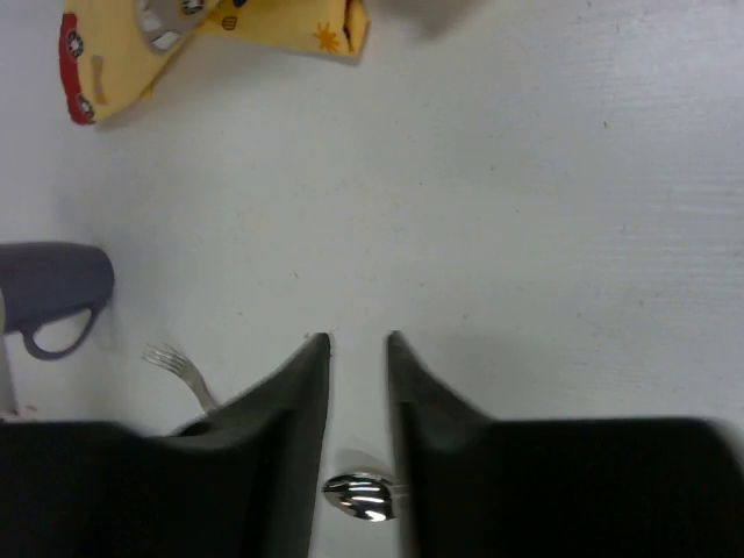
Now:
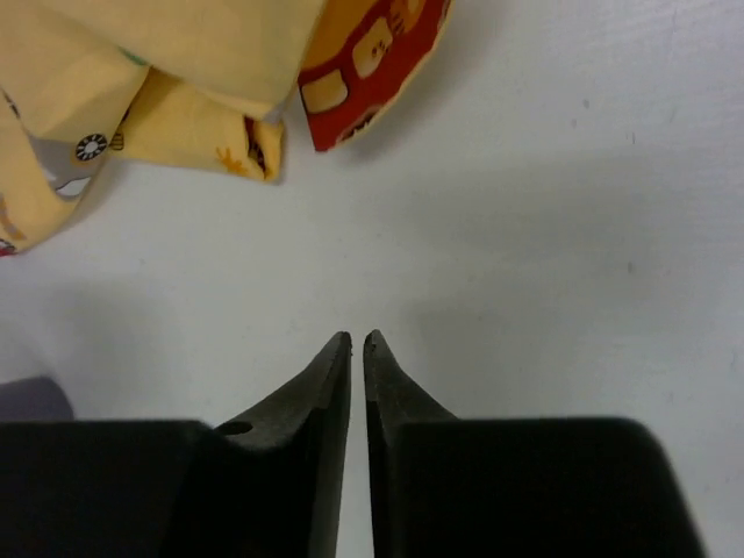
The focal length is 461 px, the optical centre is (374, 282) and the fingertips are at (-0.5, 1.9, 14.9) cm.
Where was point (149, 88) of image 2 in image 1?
out of view
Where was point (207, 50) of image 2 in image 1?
out of view
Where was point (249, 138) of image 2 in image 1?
[345, 17]
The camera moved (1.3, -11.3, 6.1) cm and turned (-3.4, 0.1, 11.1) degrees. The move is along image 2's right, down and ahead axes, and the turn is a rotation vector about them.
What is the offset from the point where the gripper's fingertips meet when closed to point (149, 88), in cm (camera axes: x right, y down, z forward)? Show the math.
In image 1: out of view, so can't triangulate
Estimated depth: about 21.3 cm
Right of the camera: about -10.5 cm
Down from the camera: about -9.1 cm
From the fingertips = (right, down, depth) - fingertips = (-10.5, -9.1, 21.3) - (-0.5, 1.9, 14.9) = (-10.0, -11.0, 6.4) cm
Between the fingers? no
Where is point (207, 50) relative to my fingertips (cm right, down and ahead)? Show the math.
In image 1: out of view, so can't triangulate
Estimated depth: about 13.4 cm
Right of the camera = (x - centre x) * depth / focal length = (207 - 374) * 13.4 / 461 = -4.9 cm
Down from the camera = (y - centre y) * depth / focal length = (50 - 282) * 13.4 / 461 = -6.7 cm
From the fingertips = (right, down, depth) - fingertips = (-4.9, -6.7, 13.4) - (-0.5, 1.9, 14.9) = (-4.4, -8.6, -1.5) cm
Between the fingers? no
